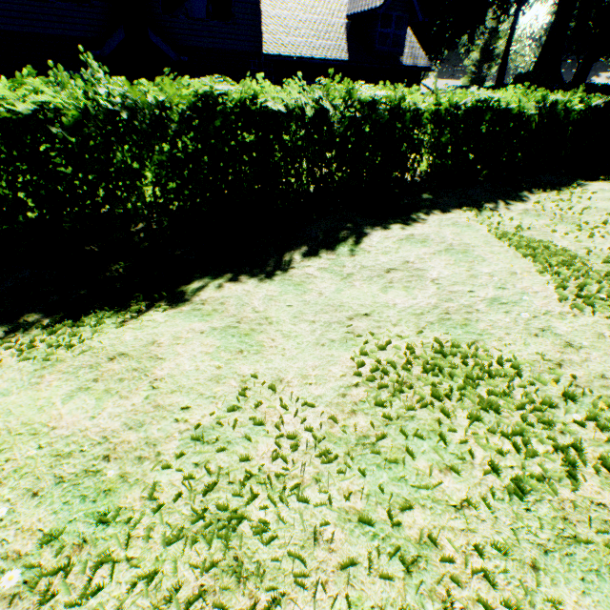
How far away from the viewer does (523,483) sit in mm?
2129

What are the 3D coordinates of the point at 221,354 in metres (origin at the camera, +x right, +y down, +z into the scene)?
(-0.92, 0.54, 3.37)

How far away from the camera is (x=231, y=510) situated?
2.06 meters

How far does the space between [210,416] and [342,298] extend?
2503 mm

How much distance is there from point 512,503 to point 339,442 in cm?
127

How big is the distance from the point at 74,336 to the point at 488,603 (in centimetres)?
448

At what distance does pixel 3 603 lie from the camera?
173cm

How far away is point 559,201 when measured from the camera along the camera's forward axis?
26.3ft

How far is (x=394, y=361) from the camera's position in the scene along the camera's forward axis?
331 cm

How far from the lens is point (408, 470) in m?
2.37

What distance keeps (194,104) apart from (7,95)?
2.36 m

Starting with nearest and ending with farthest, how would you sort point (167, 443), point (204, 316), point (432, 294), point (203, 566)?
point (203, 566) → point (167, 443) → point (204, 316) → point (432, 294)

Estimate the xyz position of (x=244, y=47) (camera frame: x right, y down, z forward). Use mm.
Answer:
(-2573, -10963, 12969)

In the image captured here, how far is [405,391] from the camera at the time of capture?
115 inches

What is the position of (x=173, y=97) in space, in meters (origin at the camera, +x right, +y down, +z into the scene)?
(-2.11, -3.34, 4.92)

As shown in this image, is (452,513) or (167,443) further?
(167,443)

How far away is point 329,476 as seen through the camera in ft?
7.61

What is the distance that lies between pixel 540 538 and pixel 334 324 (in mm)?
2623

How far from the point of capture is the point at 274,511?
209 centimetres

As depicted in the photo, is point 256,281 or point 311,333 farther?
point 256,281

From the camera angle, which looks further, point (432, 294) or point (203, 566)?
point (432, 294)

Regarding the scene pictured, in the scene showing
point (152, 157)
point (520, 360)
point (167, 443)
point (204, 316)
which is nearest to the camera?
point (167, 443)

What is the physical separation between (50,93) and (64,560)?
5.56m
